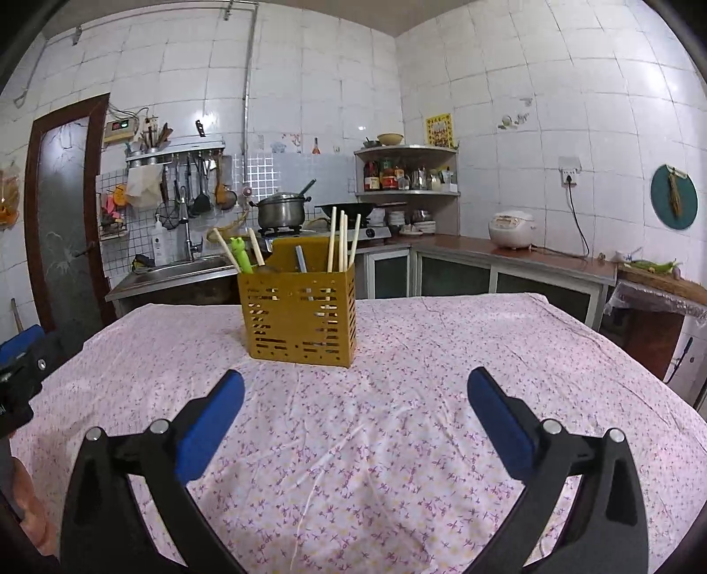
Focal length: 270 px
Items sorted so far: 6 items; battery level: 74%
- Which is closer to where the photo was taken from, the yellow holder near (297, 318) or the desk near (442, 397)?
- the desk
- From where this photo was taken, how far away is the surface at (484, 228)? Answer in centimetres.
- 165 cm
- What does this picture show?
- It shows a white-tiled kitchen with a cloth-covered table in front, a yellow utensil holder on it, and dark gripper jaws at the bottom.
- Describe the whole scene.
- A table with a pink floral cloth fills the foreground, with a yellow slotted holder standing on it and two gripper jaws with blue pads reaching in. Behind it are a sink, a pot on the stove, corner shelves and a counter along the wall. The walls are covered in white tiles, and a door with a dark brown frame stands on the left.
- What is the distance between the camera and the surface at (273, 74)? Answer in centimetres.
- 131 cm
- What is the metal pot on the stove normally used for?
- Cooking food
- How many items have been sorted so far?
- So far, 6 items have been sorted.
- How much distance separates the camera from the surface at (146, 349)? Answer in centimetres.
- 37 cm
